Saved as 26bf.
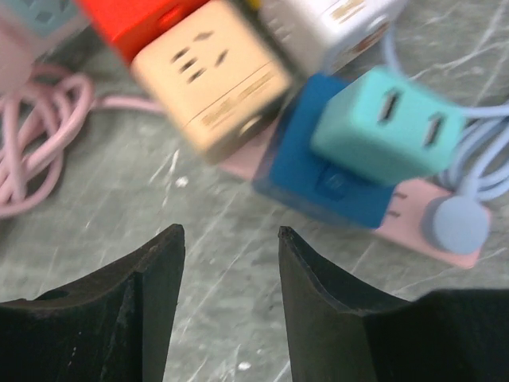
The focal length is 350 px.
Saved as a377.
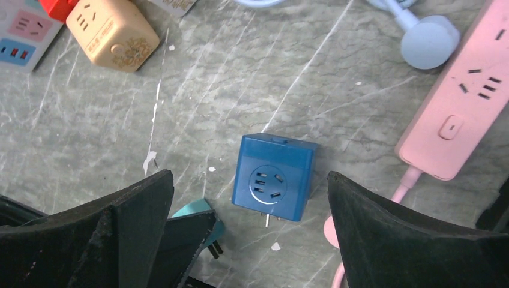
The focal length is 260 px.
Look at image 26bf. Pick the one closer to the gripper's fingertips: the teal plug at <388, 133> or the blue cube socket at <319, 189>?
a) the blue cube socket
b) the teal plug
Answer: a
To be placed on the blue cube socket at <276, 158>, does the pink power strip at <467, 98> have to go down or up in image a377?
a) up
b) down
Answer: b
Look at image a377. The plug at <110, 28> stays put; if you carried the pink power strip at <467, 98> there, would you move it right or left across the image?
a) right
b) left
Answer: b
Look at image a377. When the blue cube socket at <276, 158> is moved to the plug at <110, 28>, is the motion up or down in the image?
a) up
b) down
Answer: a
